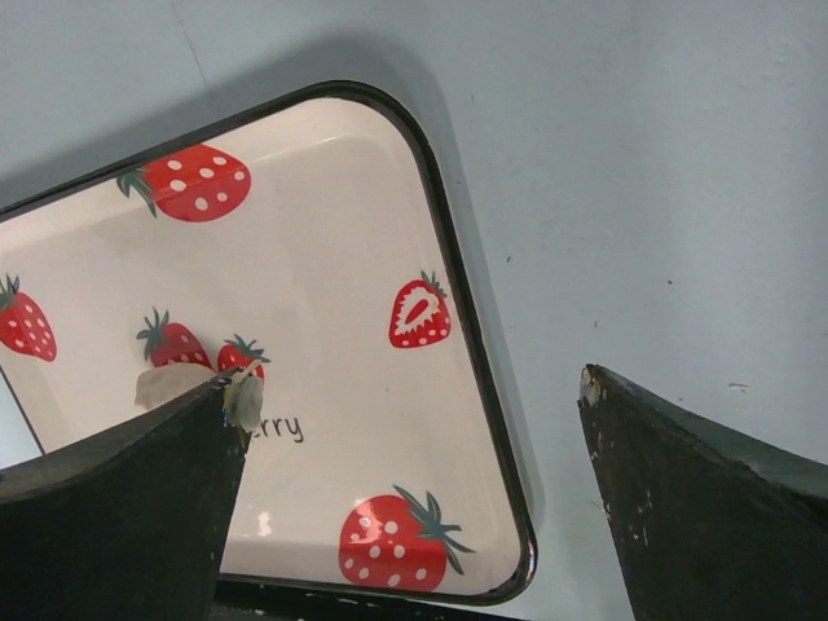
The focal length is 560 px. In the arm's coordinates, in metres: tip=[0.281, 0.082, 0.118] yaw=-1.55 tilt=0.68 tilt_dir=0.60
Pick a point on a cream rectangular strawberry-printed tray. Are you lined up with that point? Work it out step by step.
Cream rectangular strawberry-printed tray: pixel (254, 245)
Where the gripper would land, going straight down: (513, 280)
Gap right in the picture ~ -0.134 m
Gap up in the picture ~ 0.006 m
Picture right, in the arm's axes = (cos(yaw), sin(yaw)) = (cos(-1.55), sin(-1.55)) = (0.021, -1.000)
Picture up, in the arm's axes = (-sin(yaw), cos(yaw)) = (1.000, 0.021)
Move = gap right * picture right + gap up * picture up = -0.134 * (0.021, -1.000) + 0.006 * (1.000, 0.021) = (0.003, 0.134) m
Target = tip + move = (0.281, 0.082) + (0.003, 0.134) = (0.284, 0.216) m
Length of the move = sqrt(0.003**2 + 0.134**2) = 0.134 m
Lined up (within 0.02 m)? 0.134 >= 0.02, so no
